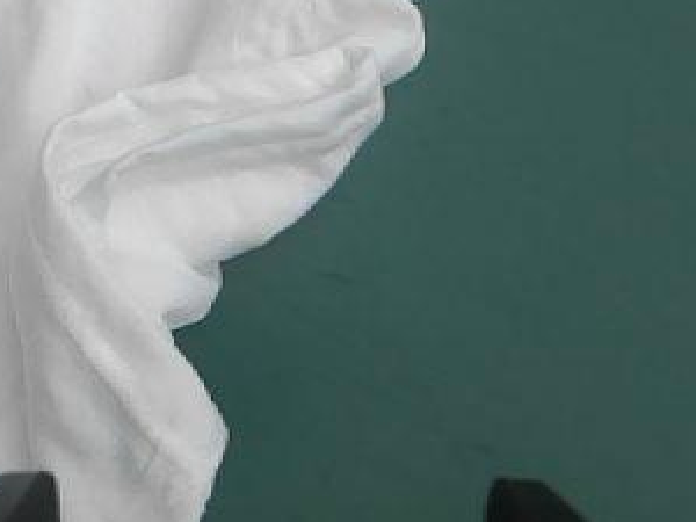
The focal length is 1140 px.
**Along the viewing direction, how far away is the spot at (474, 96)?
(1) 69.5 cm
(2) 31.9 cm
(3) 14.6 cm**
2

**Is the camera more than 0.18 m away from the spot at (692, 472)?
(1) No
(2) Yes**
2

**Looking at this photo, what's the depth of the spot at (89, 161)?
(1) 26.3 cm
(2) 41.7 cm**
1

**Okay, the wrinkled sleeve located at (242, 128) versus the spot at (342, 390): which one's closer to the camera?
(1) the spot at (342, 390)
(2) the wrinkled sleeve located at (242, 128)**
2

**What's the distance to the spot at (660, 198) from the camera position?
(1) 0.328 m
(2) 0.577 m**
1

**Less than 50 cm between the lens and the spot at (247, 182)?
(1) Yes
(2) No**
1

